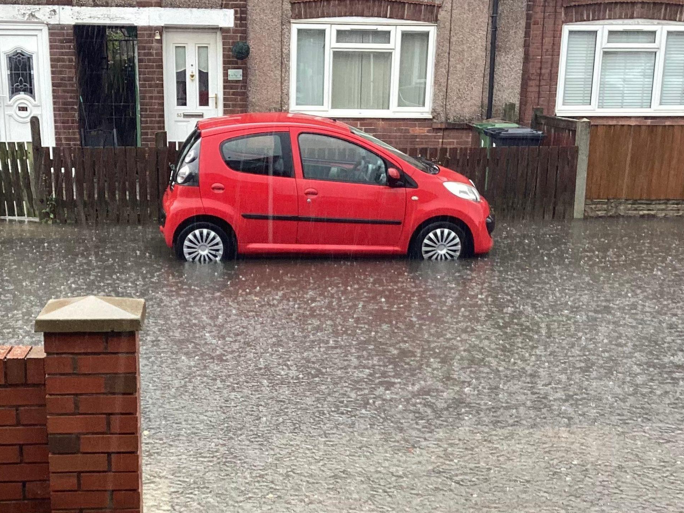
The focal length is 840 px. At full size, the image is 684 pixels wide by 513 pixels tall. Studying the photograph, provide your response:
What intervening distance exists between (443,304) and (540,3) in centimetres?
916

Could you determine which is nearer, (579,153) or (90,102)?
(579,153)

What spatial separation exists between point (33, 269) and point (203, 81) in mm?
6865

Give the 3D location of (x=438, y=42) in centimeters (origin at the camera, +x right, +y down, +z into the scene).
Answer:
(172, -382, 1512)

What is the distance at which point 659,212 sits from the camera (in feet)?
42.3

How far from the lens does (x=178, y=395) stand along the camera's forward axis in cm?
555

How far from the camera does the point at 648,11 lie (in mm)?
15592

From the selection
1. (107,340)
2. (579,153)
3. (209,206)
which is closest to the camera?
(107,340)

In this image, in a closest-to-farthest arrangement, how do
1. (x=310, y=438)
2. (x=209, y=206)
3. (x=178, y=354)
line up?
(x=310, y=438)
(x=178, y=354)
(x=209, y=206)

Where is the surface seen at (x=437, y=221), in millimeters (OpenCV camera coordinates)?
(1073, -392, 9485)

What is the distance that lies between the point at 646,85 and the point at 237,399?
43.3ft

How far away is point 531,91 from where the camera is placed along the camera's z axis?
15547 mm

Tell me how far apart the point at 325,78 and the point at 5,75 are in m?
5.60

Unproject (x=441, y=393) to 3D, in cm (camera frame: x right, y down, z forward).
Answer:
(67, 93, 574)

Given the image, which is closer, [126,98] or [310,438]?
[310,438]

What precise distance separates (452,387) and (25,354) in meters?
3.16

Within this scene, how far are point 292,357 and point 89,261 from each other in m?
3.87

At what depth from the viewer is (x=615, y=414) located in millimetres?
5432

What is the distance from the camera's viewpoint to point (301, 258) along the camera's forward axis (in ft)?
32.1

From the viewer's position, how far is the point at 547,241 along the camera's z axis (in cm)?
1096

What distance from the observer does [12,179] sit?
11.3m

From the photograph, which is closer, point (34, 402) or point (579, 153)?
point (34, 402)

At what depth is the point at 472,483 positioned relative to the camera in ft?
14.7
